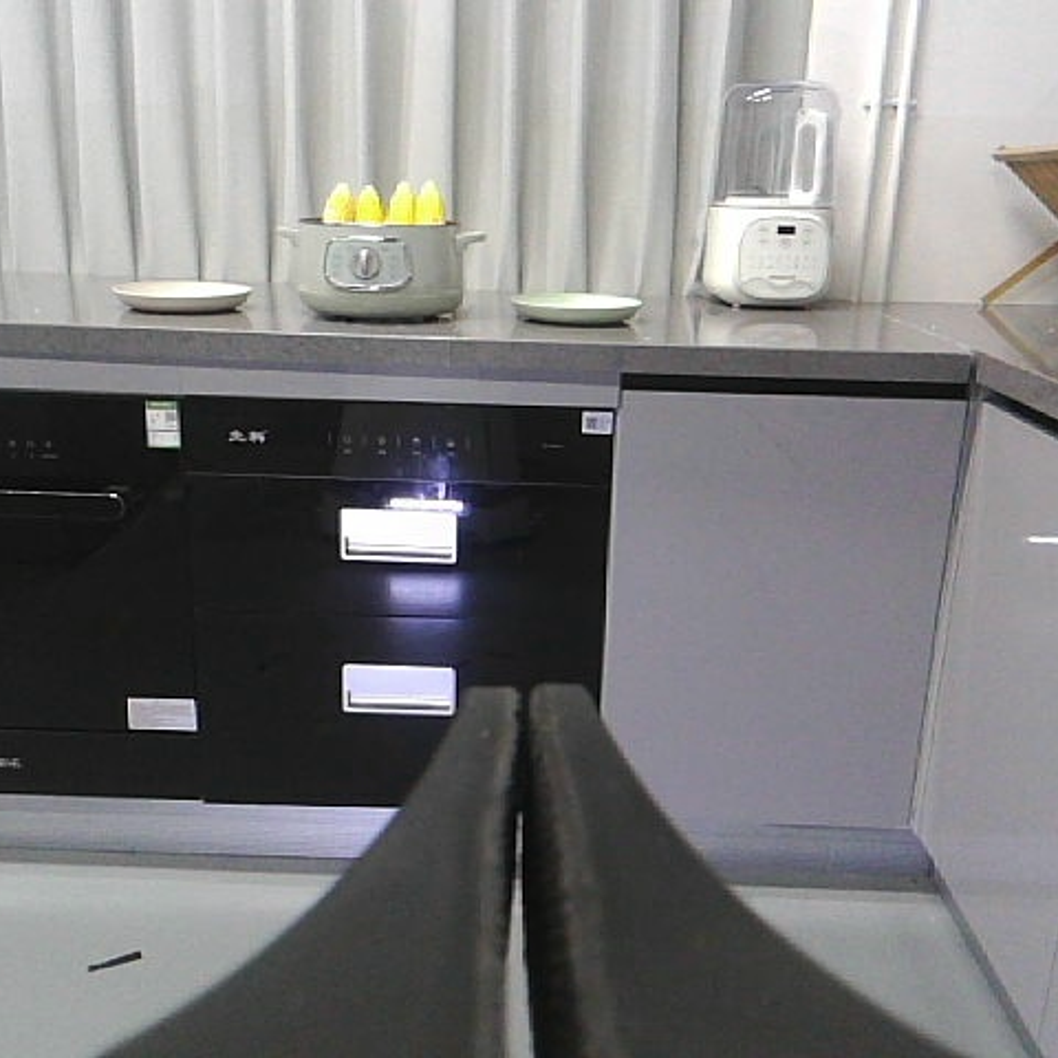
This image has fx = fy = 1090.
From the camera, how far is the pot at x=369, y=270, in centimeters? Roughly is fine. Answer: 149 cm
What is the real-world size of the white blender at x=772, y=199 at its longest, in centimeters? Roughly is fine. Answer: 36 cm
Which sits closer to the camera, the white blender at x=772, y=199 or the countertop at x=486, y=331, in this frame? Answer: the countertop
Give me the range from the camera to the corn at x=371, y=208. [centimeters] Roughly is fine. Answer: 166 cm
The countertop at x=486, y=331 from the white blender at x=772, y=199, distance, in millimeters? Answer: 636 mm
